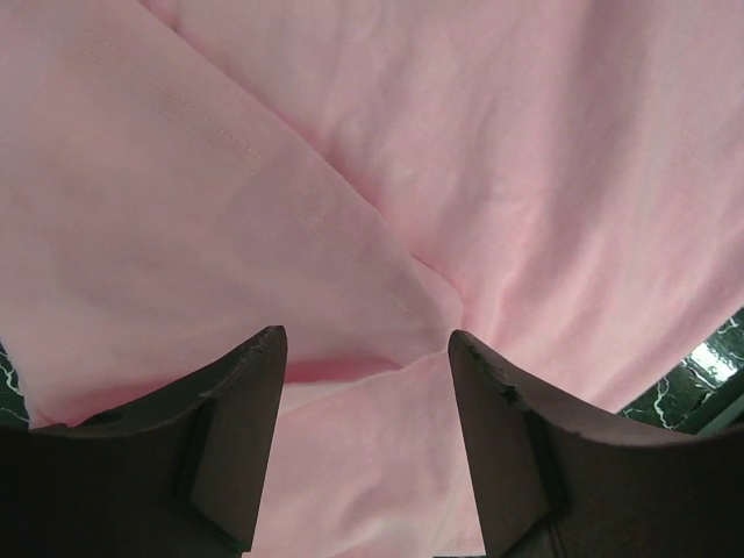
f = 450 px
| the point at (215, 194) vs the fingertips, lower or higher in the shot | higher |
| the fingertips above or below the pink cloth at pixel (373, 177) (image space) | below |
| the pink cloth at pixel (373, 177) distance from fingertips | 0.062 m |
